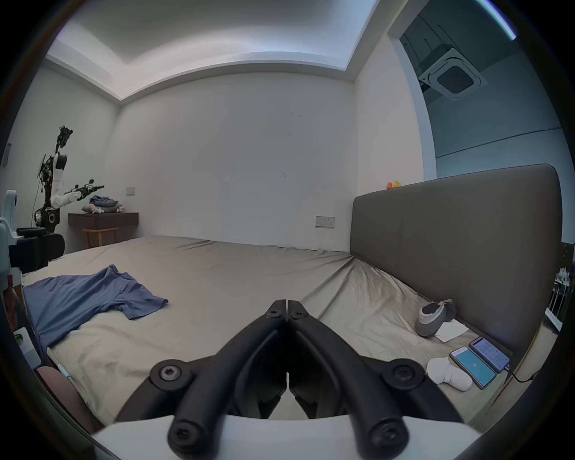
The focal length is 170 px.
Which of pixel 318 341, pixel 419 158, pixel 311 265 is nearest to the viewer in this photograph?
pixel 318 341

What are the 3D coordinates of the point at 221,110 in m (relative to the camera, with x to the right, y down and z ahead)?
(-0.659, -1.193, 1.344)

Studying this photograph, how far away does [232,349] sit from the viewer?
58 mm

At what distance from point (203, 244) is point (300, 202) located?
2.926 feet

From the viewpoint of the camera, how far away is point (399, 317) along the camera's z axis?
1.395ft

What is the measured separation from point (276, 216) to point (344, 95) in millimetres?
1473

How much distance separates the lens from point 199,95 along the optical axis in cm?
130.7

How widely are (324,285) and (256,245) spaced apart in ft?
2.933

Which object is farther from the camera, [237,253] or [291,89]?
[291,89]

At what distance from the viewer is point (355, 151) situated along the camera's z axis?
141.9 centimetres

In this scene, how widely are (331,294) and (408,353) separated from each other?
377mm

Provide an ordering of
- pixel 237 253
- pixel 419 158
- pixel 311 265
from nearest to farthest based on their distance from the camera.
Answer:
pixel 419 158 < pixel 311 265 < pixel 237 253

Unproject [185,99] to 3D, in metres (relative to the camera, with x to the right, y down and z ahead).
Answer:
(-1.141, -1.471, 1.301)

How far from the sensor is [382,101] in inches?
35.40

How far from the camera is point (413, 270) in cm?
61.9

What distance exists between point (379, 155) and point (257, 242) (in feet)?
4.038

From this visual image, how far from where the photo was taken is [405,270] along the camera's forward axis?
68.0 cm

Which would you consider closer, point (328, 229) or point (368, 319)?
point (368, 319)

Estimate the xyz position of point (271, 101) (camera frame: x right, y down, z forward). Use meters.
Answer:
(-0.154, -1.266, 1.354)

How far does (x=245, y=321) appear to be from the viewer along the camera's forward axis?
42.0cm

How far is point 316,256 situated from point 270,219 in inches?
20.36

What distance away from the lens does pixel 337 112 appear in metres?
1.379

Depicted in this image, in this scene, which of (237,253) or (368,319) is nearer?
(368,319)
